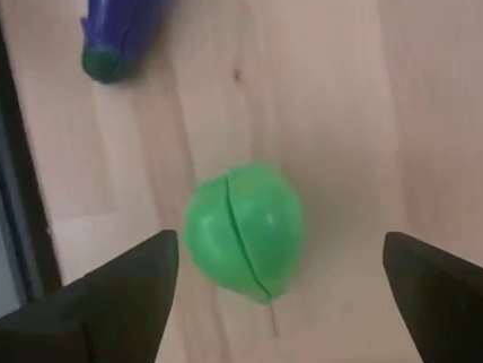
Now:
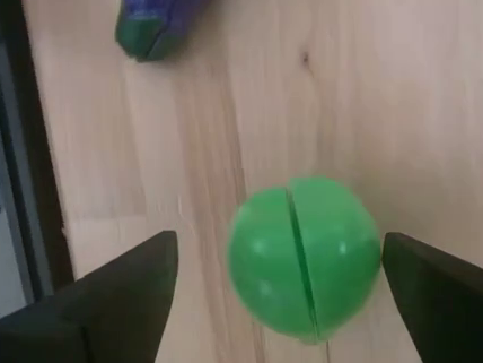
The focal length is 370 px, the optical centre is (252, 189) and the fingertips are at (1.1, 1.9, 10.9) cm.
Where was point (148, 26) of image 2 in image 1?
[107, 56]
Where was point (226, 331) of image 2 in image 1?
[187, 302]
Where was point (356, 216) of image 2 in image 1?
[281, 192]
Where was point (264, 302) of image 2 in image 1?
[213, 266]
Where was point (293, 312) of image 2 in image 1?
[238, 272]
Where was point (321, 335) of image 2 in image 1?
[266, 289]
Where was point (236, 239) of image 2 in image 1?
[189, 221]
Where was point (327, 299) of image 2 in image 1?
[261, 259]
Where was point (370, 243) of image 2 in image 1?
[295, 213]
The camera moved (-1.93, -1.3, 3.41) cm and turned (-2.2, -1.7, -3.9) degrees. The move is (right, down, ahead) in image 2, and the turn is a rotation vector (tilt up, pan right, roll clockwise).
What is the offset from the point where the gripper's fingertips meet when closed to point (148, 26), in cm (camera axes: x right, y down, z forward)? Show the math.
Same point in image 1: (107, 56)
Lens distortion: small
With the camera's turn undone = (107, 56) rotated by (2.2, 1.7, 3.9) degrees = (127, 32)
Shift in x = 127 - 148 = -21 px
Pixels from centre = 127 - 252 = -125 px
Depth = (focal length × move right - pixels from centre × move ahead) / shift = (370 × (-1.93) - (-125) × 3.41) / (-21) = (-714.1 - (-426.25)) / (-21) = -287.85 / (-21) = 13.7 cm
Right of the camera = (x - centre x) × depth / focal length = (148 - 252) × 13.7 / 370 = -3.9 cm
Down from the camera = (y - centre y) × depth / focal length = (26 - 189) × 13.7 / 370 = -6.0 cm
From the fingertips = (right, down, depth) - fingertips = (-3.9, -6.0, 13.7) - (1.1, 1.9, 10.9) = (-5.0, -7.9, 2.8) cm
Would the fingertips close on that exact spot? no
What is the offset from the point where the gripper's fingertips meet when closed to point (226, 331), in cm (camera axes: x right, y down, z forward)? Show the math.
Same point in image 1: (187, 302)
Lens distortion: small
With the camera's turn undone = (187, 302) rotated by (2.2, 1.7, 3.9) degrees = (192, 282)
Shift in y = 282 - 331 = -49 px
Pixels from centre = 282 - 189 = 93 px
Depth = (focal length × move down - pixels from centre × move ahead) / shift = (370 × (-1.3) - 93 × 3.41) / (-49) = (-481 - 317.13) / (-49) = -798.13 / (-49) = 16.3 cm
Right of the camera = (x - centre x) × depth / focal length = (226 - 252) × 16.3 / 370 = -1.1 cm
Down from the camera = (y - centre y) × depth / focal length = (331 - 189) × 16.3 / 370 = 6.3 cm
From the fingertips = (right, down, depth) - fingertips = (-1.1, 6.3, 16.3) - (1.1, 1.9, 10.9) = (-2.2, 4.4, 5.4) cm
Would the fingertips close on that exact spot? no
